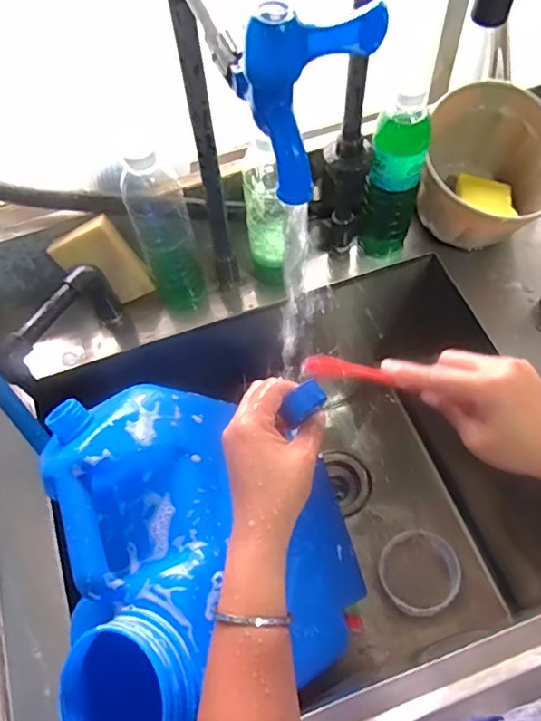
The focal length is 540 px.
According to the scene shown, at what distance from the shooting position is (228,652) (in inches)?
13.31

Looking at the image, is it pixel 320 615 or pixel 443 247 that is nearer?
pixel 320 615

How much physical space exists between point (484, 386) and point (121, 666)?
40.3 centimetres

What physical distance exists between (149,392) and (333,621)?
32.9 centimetres

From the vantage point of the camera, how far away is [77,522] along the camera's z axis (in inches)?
17.49

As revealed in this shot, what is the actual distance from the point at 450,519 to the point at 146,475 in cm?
57.0

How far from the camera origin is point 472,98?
66.1 cm

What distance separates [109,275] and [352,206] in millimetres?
297

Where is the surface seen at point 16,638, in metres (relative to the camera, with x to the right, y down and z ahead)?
(-0.238, 0.261, 0.495)

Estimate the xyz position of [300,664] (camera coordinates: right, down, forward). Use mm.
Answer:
(29, 292, 498)

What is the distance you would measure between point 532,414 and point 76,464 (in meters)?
0.367

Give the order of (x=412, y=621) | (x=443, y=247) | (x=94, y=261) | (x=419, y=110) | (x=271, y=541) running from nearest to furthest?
(x=271, y=541) < (x=419, y=110) < (x=94, y=261) < (x=443, y=247) < (x=412, y=621)

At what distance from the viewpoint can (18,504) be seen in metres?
0.553

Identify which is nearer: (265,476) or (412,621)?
(265,476)

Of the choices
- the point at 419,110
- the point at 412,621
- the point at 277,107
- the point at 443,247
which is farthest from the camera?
the point at 412,621

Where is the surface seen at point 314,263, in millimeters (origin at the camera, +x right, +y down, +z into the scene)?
(60, -130, 743)

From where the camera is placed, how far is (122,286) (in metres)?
0.645

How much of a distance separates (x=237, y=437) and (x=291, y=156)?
0.641 ft

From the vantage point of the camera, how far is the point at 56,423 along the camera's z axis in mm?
495

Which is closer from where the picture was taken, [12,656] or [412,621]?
[12,656]

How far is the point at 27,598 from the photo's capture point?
51.1 centimetres

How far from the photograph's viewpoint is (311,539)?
0.608 meters

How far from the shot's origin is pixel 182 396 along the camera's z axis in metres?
0.542
